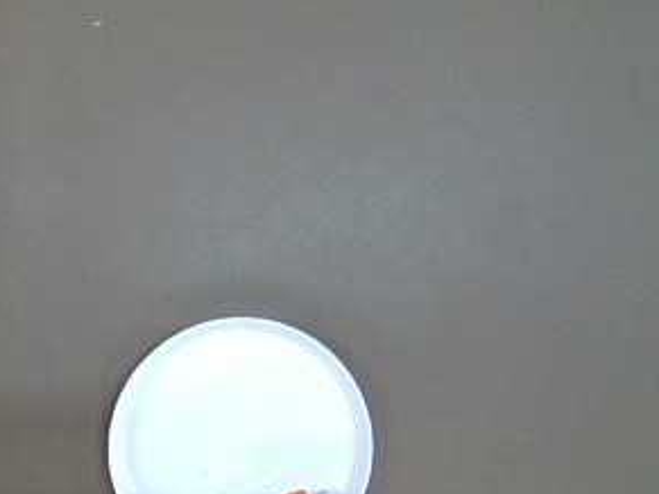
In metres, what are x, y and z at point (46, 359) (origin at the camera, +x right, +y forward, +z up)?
(-0.198, 0.592, -0.078)

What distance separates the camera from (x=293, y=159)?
63.2cm

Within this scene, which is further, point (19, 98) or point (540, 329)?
point (540, 329)

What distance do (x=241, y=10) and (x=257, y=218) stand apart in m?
0.144

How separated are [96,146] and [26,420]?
7.85 inches

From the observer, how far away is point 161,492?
1.963ft

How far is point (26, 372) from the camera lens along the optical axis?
58.9 cm

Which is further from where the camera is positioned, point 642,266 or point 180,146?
point 642,266

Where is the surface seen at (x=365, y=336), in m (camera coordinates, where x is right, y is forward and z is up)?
(0.024, 0.635, -0.064)

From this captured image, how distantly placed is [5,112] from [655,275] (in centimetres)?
47.6

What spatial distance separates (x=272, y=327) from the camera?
611 mm

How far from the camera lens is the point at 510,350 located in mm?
653

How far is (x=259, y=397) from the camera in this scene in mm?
615

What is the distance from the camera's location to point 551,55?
2.198ft

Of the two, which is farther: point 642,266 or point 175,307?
point 642,266

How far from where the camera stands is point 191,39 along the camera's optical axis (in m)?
0.623

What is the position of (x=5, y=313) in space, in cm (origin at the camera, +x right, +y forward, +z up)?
(-22.6, 58.9, -4.5)

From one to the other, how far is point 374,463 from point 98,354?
213 millimetres

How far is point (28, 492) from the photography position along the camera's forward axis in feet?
1.916

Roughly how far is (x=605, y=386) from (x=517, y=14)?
0.888ft

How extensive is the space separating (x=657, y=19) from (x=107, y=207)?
409mm
